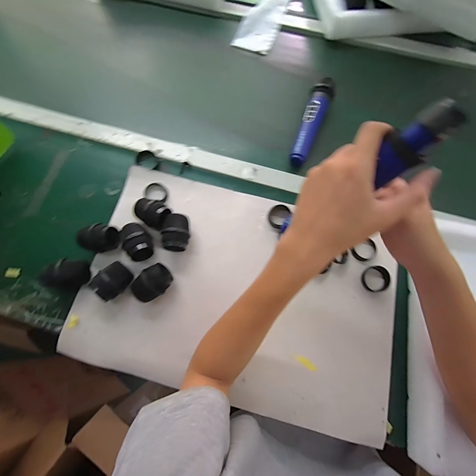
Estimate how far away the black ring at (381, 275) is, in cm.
40.0
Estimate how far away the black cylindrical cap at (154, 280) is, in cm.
38.0
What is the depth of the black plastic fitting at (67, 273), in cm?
38.3
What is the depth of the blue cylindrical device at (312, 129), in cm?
48.3
